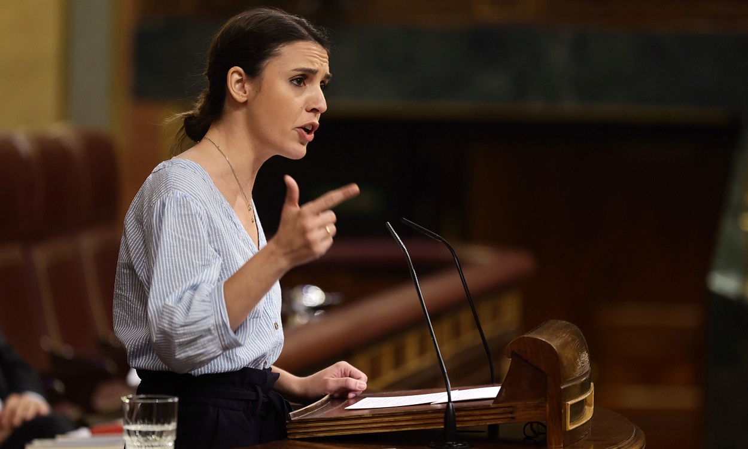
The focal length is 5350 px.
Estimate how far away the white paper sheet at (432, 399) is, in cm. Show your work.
Opposite edges: (345, 406), (498, 393)
Real size parallel to the image plane: about 22.5 cm
Size in the image = sqrt((498 - 345)^2 + (406 - 393)^2) = 154 px
Distance from the camera = focal length * real size / size in the image = 5350 * 22.5 / 154 = 781.7 cm
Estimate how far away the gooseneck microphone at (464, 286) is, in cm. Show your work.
Opposite edges: (405, 218), (496, 381)
Real size parallel to the image plane: about 27.5 cm
Size in the image = sqrt((496 - 405)^2 + (381 - 218)^2) = 187 px
Distance from the camera = focal length * real size / size in the image = 5350 * 27.5 / 187 = 786.8 cm
